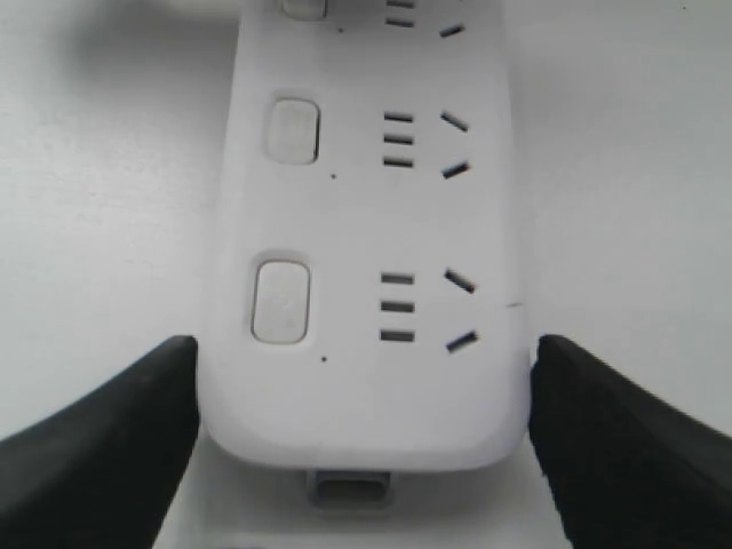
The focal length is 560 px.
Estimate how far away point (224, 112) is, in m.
0.17
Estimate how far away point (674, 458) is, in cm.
7.2
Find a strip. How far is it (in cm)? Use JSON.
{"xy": [366, 390], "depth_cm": 11.1}
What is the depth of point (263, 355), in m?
0.11
